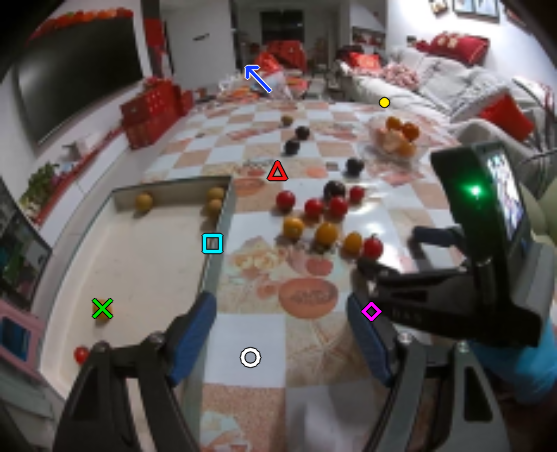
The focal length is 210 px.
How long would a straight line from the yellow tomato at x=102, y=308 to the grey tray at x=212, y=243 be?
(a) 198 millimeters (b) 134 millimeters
b
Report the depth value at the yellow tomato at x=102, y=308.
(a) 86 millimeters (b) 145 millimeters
b
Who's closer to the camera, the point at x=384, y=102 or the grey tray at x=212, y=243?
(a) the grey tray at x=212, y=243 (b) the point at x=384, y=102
a
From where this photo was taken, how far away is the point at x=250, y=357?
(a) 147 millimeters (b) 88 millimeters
a
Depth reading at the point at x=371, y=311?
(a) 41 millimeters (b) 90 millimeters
b
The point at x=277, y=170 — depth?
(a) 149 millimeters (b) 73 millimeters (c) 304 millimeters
c
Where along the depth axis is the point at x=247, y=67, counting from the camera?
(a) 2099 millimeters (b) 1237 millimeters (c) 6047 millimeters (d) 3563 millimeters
d
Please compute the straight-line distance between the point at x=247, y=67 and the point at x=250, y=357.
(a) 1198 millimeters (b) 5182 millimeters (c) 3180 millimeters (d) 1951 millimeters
b
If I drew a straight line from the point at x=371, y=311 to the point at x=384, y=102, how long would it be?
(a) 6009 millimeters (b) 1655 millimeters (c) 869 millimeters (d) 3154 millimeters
b
